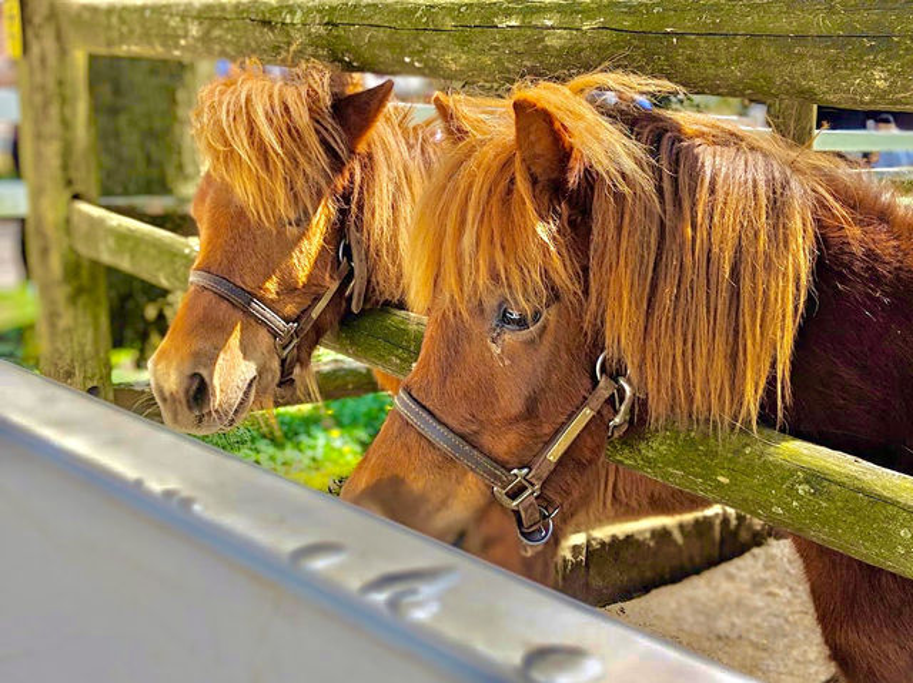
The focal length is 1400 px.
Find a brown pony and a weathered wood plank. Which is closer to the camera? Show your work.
Brown pony: pixel (286, 228), depth ≈ 147.3 cm
Weathered wood plank: pixel (179, 257), depth ≈ 177.7 cm
Comparison: 147.3 < 177.7
Answer: brown pony
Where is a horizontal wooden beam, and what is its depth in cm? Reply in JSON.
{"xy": [323, 372], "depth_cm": 189.0}
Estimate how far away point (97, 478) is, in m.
0.770
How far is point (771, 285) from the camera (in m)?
1.098
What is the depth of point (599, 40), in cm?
128.2
